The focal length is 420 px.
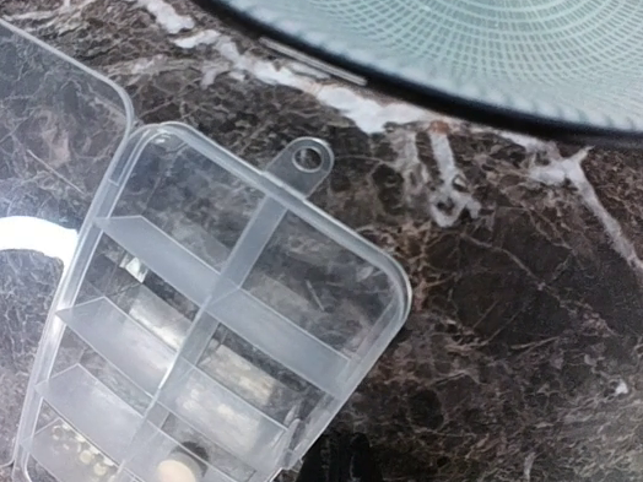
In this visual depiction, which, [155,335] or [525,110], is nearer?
[525,110]

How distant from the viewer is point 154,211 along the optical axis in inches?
3.89

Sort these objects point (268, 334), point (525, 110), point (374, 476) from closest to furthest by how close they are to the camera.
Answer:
point (525, 110), point (374, 476), point (268, 334)

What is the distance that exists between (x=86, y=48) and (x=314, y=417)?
11.7cm

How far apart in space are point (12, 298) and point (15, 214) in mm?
27

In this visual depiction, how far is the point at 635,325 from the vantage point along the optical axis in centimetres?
8.2

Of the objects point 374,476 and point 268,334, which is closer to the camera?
point 374,476

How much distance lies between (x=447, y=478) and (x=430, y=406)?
0.075 ft

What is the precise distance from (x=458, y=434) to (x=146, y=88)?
11.5cm

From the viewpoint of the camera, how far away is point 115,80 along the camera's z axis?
9.6cm

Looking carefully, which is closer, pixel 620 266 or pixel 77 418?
pixel 620 266

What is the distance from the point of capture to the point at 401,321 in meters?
0.090

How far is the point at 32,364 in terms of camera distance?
0.110 m

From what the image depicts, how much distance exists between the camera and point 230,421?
0.341 ft

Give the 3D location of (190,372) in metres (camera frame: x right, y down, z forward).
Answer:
(-0.035, 0.035, 0.104)

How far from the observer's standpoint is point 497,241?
8.6 centimetres

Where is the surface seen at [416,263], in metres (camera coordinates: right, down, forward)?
(0.020, 0.005, 0.089)

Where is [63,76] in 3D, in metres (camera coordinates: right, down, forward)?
(-0.074, -0.047, 0.099)

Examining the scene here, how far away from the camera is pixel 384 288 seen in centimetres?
9.1

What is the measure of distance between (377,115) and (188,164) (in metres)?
0.045

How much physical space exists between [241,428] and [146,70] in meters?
0.096

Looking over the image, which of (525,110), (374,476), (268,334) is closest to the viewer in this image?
(525,110)

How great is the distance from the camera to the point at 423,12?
0.215ft
